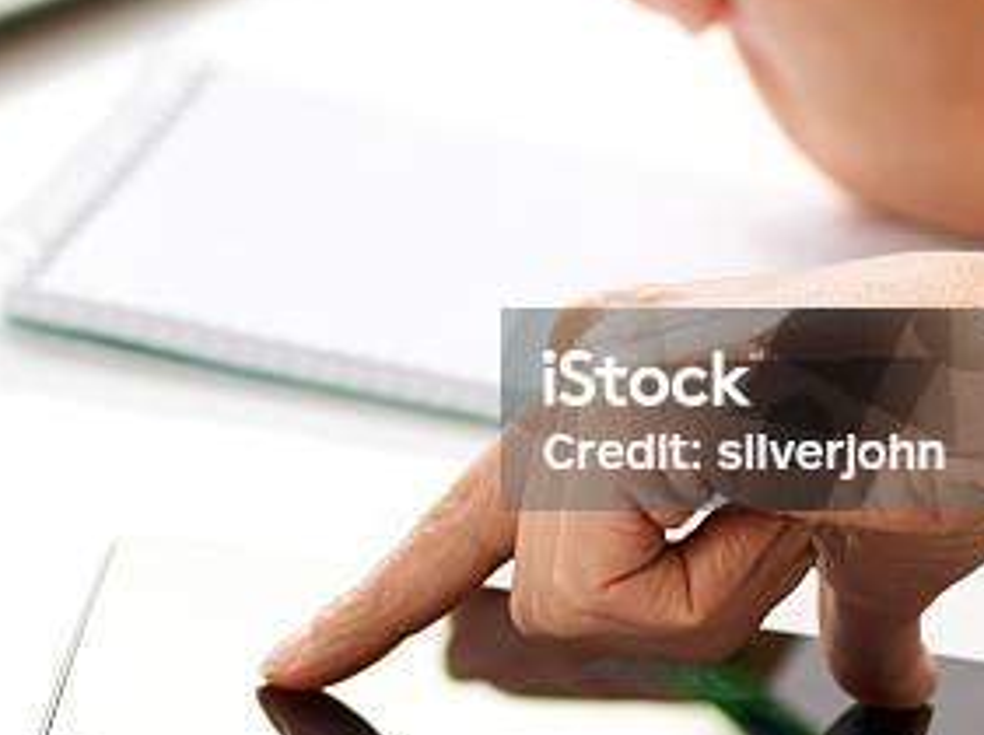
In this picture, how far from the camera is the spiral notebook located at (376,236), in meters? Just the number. 0.884
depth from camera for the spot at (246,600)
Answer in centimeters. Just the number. 76.3
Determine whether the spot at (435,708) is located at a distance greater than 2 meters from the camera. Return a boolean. False
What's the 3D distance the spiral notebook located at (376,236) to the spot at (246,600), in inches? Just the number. 5.2
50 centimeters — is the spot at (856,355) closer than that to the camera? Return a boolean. False
